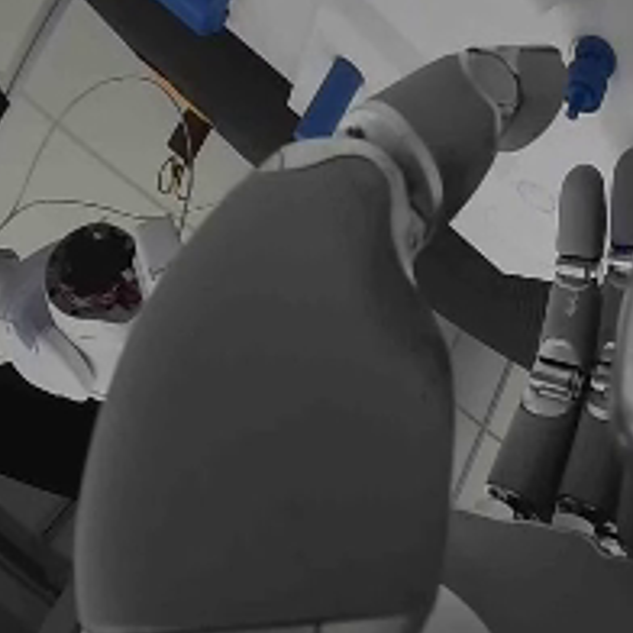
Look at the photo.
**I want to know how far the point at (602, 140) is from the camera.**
0.125 m.

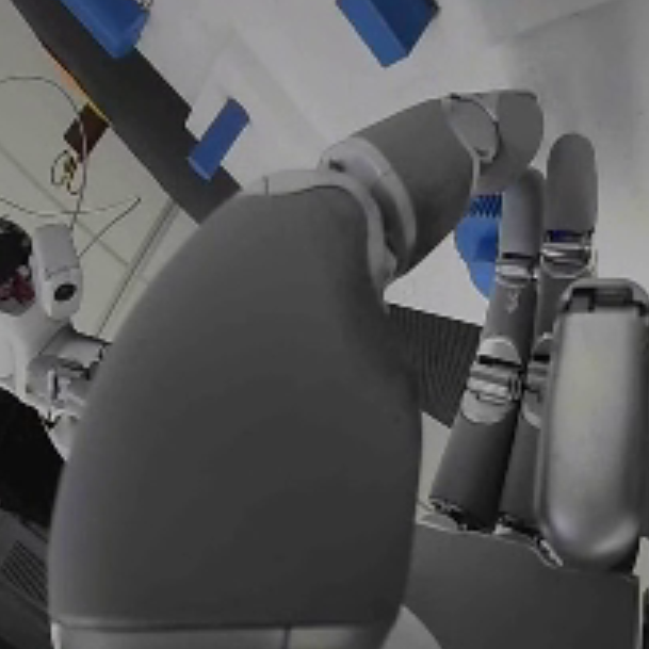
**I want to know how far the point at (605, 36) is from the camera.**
0.080 m.

